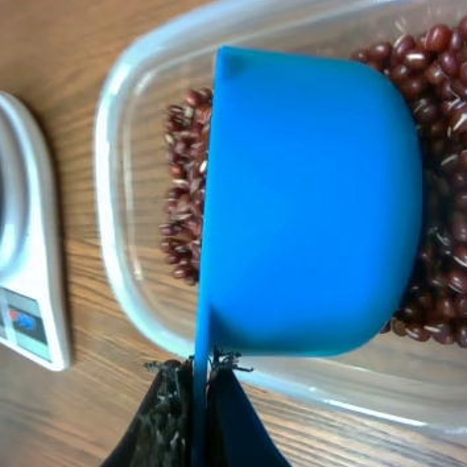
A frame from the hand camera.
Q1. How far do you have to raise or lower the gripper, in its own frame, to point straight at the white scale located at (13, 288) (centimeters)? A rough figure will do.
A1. down: 12

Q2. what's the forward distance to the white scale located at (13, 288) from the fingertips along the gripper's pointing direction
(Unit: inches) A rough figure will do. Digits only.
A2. 9

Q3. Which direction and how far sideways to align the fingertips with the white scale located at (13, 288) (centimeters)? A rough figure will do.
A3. left: 16

